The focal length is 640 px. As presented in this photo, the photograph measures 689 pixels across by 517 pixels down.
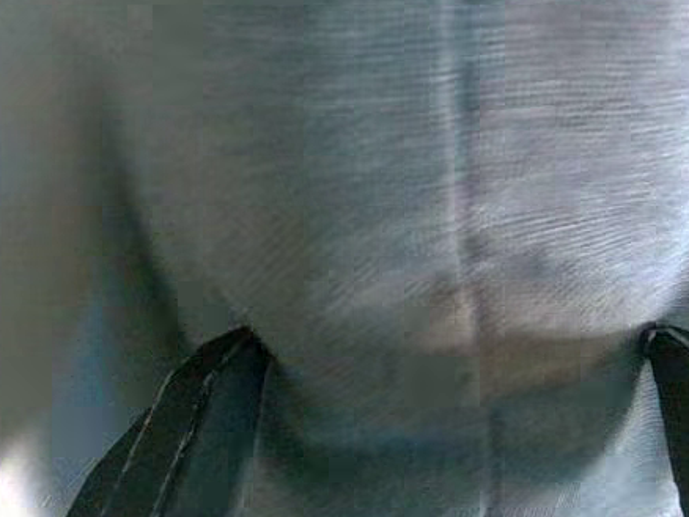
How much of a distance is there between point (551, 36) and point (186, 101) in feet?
0.128

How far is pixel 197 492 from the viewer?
0.251 feet

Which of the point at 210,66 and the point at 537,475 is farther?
the point at 537,475

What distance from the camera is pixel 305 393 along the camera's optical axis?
90 millimetres

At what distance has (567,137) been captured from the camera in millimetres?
72

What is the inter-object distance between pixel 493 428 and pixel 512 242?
3.2 cm

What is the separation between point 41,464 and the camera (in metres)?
0.110

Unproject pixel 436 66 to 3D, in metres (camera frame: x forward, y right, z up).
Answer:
(0.064, 0.009, 0.019)

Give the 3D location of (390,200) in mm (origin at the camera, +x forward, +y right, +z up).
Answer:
(70, 5, 6)

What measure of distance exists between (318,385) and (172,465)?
0.075ft

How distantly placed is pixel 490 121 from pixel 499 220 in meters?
0.012

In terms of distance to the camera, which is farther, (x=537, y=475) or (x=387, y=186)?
(x=537, y=475)

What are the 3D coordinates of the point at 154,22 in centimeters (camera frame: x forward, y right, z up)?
(6.8, -1.9, 2.4)

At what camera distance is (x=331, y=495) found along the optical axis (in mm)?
100

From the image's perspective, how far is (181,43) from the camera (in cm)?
6.7

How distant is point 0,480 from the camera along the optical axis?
10.4 centimetres

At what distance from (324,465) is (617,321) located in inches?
1.92

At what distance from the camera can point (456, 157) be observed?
0.068m

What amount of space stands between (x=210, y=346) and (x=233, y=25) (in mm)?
43

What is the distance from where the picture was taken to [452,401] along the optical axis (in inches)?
3.50

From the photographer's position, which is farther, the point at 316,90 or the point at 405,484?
the point at 405,484
